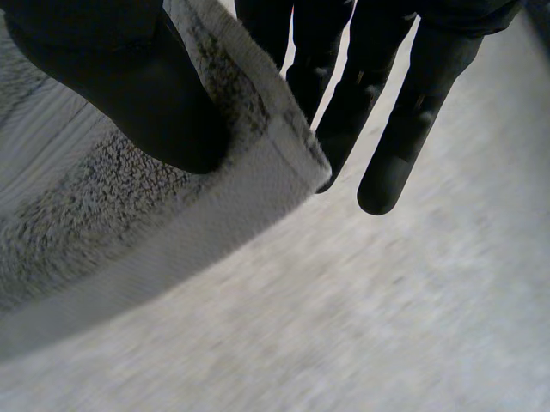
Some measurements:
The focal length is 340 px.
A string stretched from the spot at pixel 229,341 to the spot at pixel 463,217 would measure 58 centimetres.
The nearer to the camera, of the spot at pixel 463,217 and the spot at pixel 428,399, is the spot at pixel 428,399.
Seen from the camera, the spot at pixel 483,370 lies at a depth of 72 centimetres.
